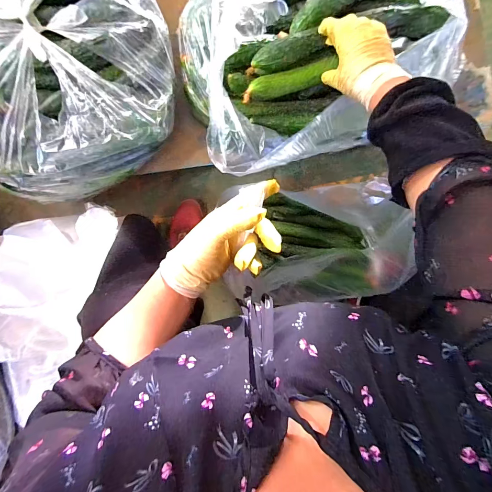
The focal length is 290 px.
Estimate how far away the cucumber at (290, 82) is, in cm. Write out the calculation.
Endpoints: (244, 94), (337, 66)
True span ≈ 16.3 cm
Apparent span = √((337 − 244)² + (94 − 66)²) = 97 px
Depth = focal length × true span / apparent span = 290 × 16.3 / 97 = 48.7 cm
